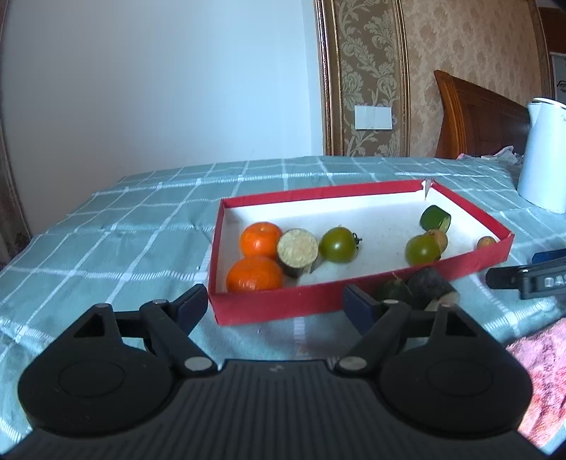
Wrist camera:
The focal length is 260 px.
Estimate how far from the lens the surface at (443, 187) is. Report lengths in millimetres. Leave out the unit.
334
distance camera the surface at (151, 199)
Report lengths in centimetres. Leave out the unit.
46.5
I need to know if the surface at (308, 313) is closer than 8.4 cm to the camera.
no
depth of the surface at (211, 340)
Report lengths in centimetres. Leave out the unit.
17.3
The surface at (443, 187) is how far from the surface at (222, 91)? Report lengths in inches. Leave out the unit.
29.5
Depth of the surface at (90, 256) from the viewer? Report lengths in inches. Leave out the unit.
11.1
